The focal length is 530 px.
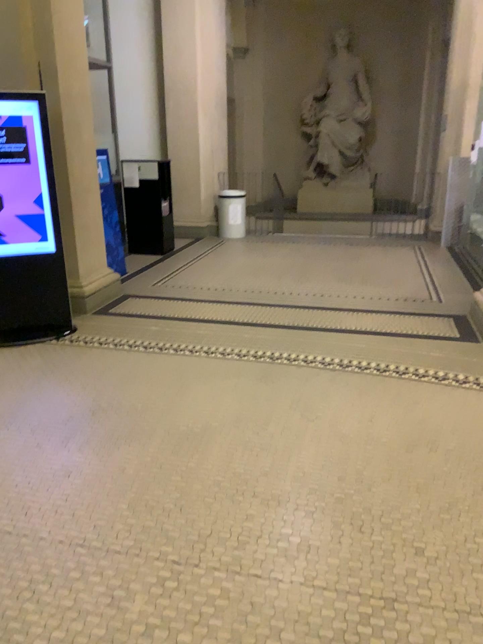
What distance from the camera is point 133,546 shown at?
2.05m

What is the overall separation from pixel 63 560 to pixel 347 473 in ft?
4.21

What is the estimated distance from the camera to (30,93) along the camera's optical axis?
13.9 ft

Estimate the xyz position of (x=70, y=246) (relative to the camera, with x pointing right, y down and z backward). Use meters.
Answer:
(-1.42, -0.57, -4.45)

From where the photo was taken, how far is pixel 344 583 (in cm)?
188

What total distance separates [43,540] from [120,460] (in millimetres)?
593

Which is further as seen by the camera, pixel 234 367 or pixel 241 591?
pixel 234 367

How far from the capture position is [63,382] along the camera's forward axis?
347cm

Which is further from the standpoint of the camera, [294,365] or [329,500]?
[294,365]

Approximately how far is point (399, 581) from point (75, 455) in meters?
1.61

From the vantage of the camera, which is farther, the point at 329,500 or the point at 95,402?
the point at 95,402

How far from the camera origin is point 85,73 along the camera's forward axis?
4.64 metres

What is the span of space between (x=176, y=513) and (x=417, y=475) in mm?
1124

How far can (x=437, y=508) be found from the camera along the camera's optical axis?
2.26m

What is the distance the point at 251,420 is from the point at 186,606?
1282mm

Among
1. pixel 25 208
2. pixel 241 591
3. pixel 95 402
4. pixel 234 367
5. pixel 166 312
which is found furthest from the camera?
pixel 166 312

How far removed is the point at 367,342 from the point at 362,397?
96cm

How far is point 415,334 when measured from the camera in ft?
14.2

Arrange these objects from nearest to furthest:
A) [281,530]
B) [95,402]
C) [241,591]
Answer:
[241,591]
[281,530]
[95,402]

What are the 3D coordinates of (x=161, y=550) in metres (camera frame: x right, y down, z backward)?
(-0.30, 0.89, -2.02)

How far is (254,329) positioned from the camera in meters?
4.37

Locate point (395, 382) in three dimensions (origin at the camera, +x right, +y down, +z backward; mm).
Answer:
(1005, 439, -3471)

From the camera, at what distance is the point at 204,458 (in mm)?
2631
